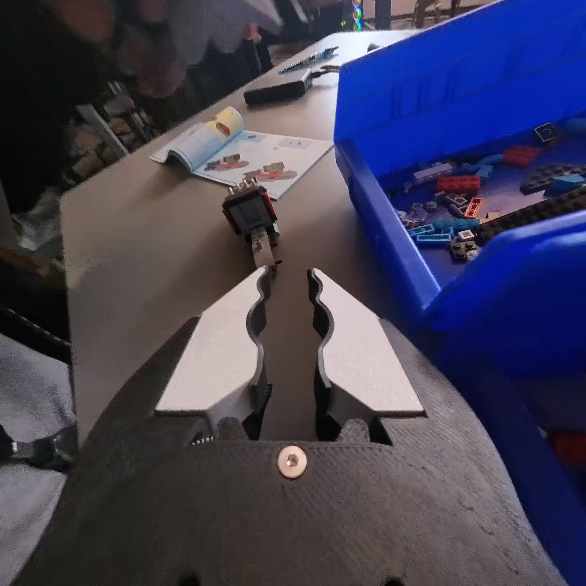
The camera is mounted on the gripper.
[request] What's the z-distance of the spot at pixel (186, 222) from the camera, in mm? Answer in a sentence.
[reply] The range from the camera to the spot at pixel (186, 222) is 322 mm.
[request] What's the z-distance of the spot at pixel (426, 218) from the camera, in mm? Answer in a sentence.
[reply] The range from the camera to the spot at pixel (426, 218) is 217 mm.
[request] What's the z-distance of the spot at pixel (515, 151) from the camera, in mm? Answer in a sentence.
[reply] The range from the camera to the spot at pixel (515, 151) is 224 mm.
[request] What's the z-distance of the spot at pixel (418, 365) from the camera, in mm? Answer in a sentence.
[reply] The range from the camera to the spot at pixel (418, 365) is 77 mm.
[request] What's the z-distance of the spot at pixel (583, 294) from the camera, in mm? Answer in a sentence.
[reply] The range from the camera to the spot at pixel (583, 294) is 79 mm.
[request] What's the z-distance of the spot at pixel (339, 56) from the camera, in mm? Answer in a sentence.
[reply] The range from the camera to the spot at pixel (339, 56) is 518 mm.
